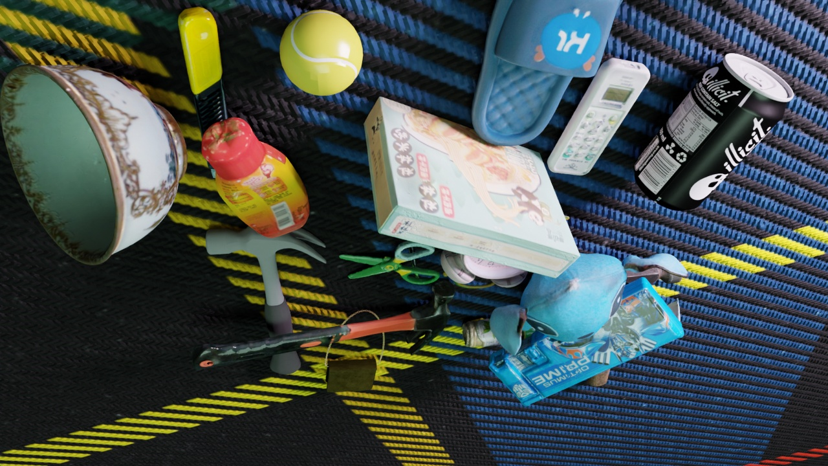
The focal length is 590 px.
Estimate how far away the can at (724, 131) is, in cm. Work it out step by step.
Opposite edges: (766, 66), (650, 198)
Physical span across the view: about 17.5 cm
Span in pixels = sqrt((766 - 650)^2 + (198 - 66)^2) = 176 px
Depth = focal length * physical span / span in pixels = 590 * 17.5 / 176 = 58.7 cm
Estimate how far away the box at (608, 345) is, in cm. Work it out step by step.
Opposite edges: (501, 381), (667, 305)
Physical span across the view: about 25.3 cm
Span in pixels = sqrt((667 - 501)^2 + (381 - 305)^2) = 183 px
Depth = focal length * physical span / span in pixels = 590 * 25.3 / 183 = 81.6 cm
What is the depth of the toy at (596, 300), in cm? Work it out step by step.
Opposite edges: (493, 335), (676, 259)
Physical span across the view: about 23.7 cm
Span in pixels = sqrt((676 - 493)^2 + (335 - 259)^2) = 198 px
Depth = focal length * physical span / span in pixels = 590 * 23.7 / 198 = 70.6 cm
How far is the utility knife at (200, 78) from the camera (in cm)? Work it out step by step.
Opposite edges: (194, 7), (216, 122)
Physical span across the view: about 10.3 cm
Span in pixels = sqrt((216 - 194)^2 + (122 - 7)^2) = 117 px
Depth = focal length * physical span / span in pixels = 590 * 10.3 / 117 = 51.9 cm
